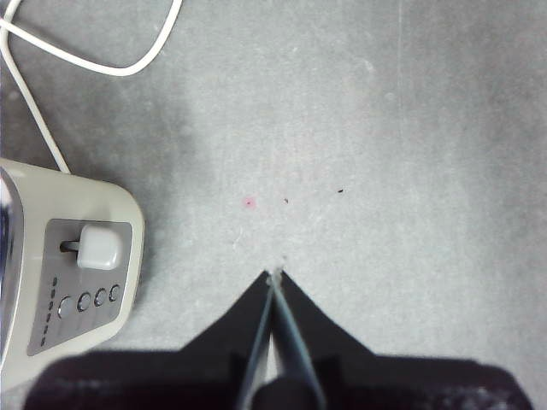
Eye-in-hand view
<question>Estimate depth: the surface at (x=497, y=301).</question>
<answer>34.9 cm</answer>
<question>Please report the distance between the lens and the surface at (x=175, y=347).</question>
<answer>36.8 cm</answer>
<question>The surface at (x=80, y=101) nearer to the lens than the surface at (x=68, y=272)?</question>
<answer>No</answer>
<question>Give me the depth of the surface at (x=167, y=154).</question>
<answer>38.0 cm</answer>
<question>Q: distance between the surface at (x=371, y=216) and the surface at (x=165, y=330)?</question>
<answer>22.4 cm</answer>
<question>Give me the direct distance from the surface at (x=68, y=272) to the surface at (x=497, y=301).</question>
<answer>34.9 cm</answer>
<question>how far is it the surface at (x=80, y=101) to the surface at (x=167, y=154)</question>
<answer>10.6 cm</answer>
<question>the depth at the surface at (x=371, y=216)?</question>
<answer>36.3 cm</answer>
